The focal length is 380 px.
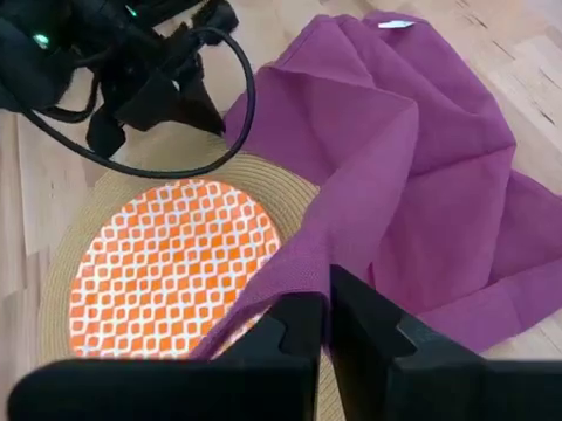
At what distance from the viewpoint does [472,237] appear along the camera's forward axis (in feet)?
0.972

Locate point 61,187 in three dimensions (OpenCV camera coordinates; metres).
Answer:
(-0.266, -0.028, 0.460)

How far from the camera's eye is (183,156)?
0.429 m

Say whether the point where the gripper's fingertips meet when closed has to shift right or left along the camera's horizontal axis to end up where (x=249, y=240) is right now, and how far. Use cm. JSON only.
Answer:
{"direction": "left", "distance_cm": 4.0}

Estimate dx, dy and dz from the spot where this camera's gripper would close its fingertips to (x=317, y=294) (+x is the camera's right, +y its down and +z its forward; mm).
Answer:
(-3, -1, -25)

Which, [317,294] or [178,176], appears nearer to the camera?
[317,294]

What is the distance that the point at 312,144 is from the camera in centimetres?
38.0

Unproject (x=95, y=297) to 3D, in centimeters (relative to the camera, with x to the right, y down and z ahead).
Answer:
(-17.9, 8.4, 36.5)

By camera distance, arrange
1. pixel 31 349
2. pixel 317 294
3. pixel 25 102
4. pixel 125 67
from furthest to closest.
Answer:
pixel 31 349
pixel 125 67
pixel 25 102
pixel 317 294

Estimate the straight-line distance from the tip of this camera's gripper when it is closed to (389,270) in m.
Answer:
0.218

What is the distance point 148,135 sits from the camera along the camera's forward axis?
459mm

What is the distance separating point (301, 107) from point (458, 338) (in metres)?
0.252

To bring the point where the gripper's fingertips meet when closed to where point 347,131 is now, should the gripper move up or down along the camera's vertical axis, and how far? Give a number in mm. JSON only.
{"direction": "up", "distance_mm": 91}

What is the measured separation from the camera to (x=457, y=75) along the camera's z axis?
1.187 feet

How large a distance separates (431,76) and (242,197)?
218 mm

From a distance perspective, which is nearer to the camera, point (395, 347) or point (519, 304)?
point (395, 347)

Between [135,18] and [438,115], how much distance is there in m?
0.268

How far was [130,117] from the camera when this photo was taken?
315 millimetres

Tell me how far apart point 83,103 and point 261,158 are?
289 millimetres

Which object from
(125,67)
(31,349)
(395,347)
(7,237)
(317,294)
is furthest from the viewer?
(7,237)

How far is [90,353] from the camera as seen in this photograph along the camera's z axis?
0.339 metres

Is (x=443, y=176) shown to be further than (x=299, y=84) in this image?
No

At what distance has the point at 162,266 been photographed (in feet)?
1.210

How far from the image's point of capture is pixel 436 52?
14.98 inches

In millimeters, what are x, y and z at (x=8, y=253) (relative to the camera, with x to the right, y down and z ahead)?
(-315, 50, 437)

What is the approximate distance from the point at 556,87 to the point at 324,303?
395 millimetres

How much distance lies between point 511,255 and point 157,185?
13.63 inches
